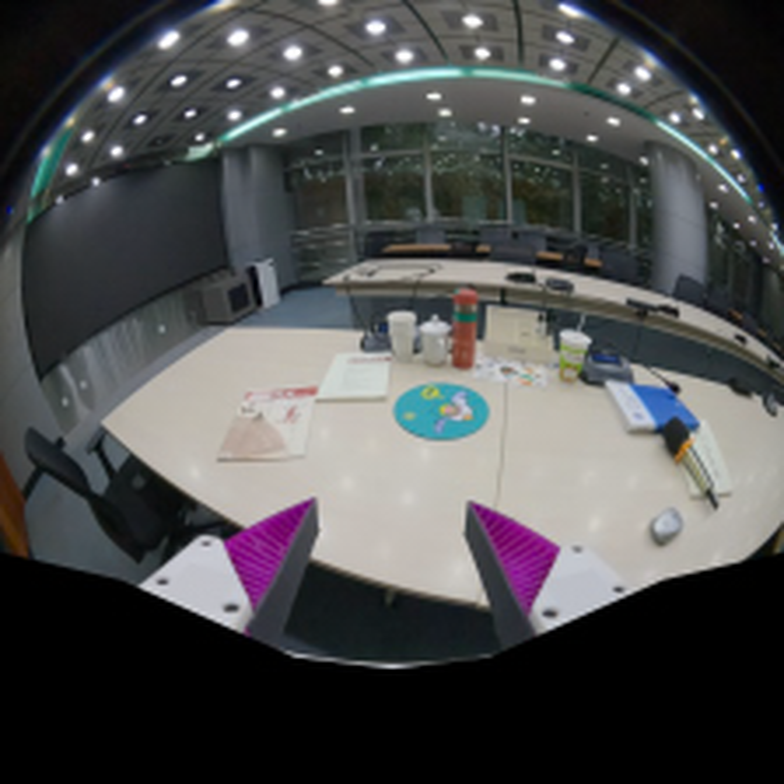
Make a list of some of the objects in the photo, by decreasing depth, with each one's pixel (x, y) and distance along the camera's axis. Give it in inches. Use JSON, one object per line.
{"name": "black chair", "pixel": [425, 236], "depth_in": 163.8}
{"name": "black chair", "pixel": [572, 257], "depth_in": 98.3}
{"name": "black chair", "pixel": [519, 253], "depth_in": 94.4}
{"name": "black chair", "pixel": [621, 267], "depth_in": 90.9}
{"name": "white paper booklet", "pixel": [495, 369], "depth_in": 33.7}
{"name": "white paper booklet", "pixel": [351, 376], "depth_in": 33.6}
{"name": "white cup", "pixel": [400, 323], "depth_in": 33.2}
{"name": "white lidded mug", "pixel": [435, 334], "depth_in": 32.5}
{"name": "red bottle", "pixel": [463, 316], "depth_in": 30.9}
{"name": "round teal mat", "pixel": [435, 411], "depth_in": 27.7}
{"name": "green and white cup", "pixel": [572, 344], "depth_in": 27.5}
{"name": "white paper booklet", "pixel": [267, 425], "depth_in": 27.2}
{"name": "blue and white book", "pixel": [642, 407], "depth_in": 23.5}

